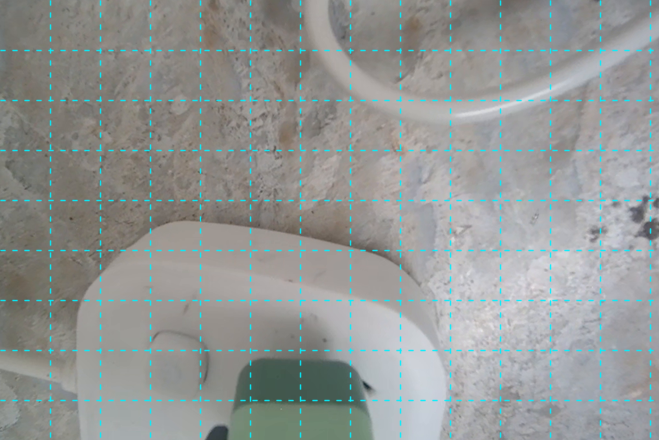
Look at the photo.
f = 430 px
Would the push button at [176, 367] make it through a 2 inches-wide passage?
yes
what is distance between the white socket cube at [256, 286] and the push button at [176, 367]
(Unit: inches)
1.2 inches
